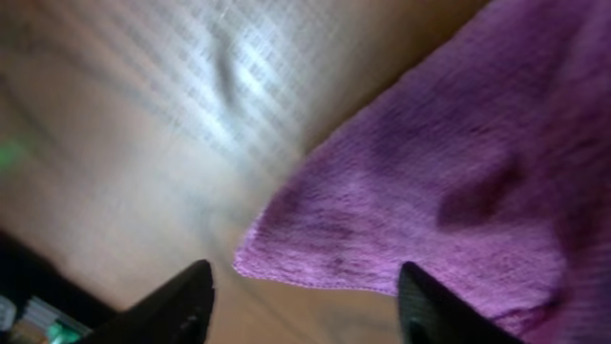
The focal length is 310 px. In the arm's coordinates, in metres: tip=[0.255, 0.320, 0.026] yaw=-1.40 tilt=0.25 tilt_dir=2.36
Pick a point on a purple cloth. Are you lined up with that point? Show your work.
Purple cloth: at (454, 182)
Going straight down, the gripper lands at: (315, 233)
Gap right in the image ≈ 0.042 m
Gap up in the image ≈ 0.026 m
Image right, in the arm's axes = (cos(yaw), sin(yaw)) = (cos(-1.40), sin(-1.40)) = (0.170, -0.985)
Image up, in the arm's axes = (-sin(yaw), cos(yaw)) = (0.985, 0.170)
Move = gap right × image right + gap up × image up = 0.042 × (0.170, -0.985) + 0.026 × (0.985, 0.170) = (0.033, -0.037) m
New position = tip + move = (0.255, 0.320) + (0.033, -0.037) = (0.288, 0.283) m
Length of the move = √(0.033² + (-0.037)²) = 0.050 m
Lined up (within 0.02 m)? 0.050 ≥ 0.02, so no
